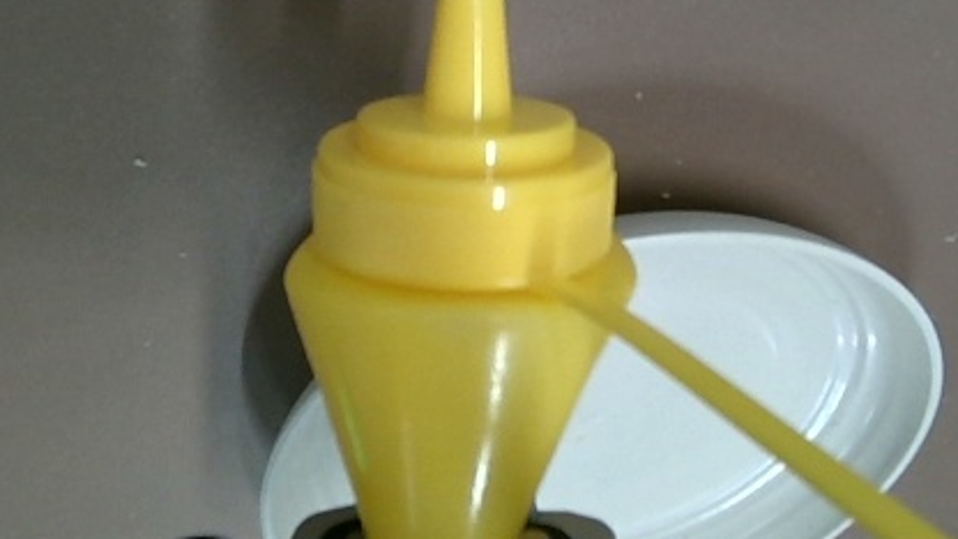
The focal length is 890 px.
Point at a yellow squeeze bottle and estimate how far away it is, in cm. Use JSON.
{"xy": [464, 194], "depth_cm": 10.6}
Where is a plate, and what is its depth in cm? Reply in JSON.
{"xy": [816, 332], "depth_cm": 26.3}
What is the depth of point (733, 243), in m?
0.21
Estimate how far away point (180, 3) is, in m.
0.17
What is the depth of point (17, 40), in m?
0.17
